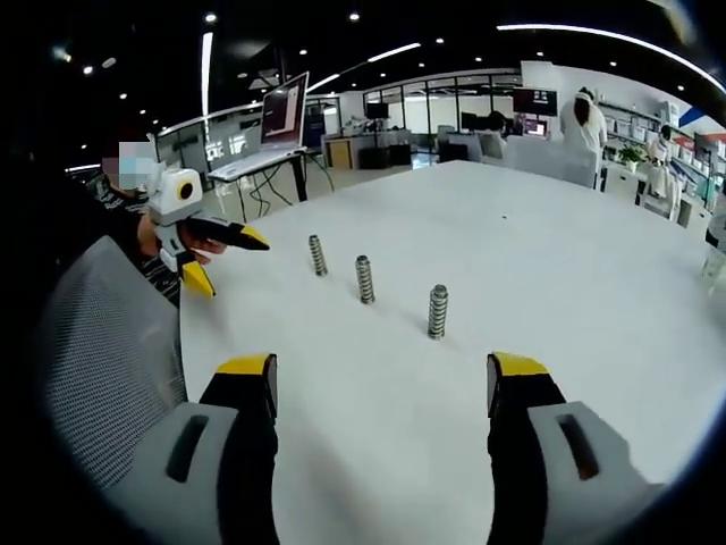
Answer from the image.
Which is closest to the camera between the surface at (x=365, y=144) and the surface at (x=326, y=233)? The surface at (x=326, y=233)
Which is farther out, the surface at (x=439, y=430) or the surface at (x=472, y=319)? The surface at (x=472, y=319)
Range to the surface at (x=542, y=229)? 44.3 cm
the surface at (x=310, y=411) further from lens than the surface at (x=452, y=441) Yes
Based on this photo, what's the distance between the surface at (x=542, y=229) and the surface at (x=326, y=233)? 48.7 cm
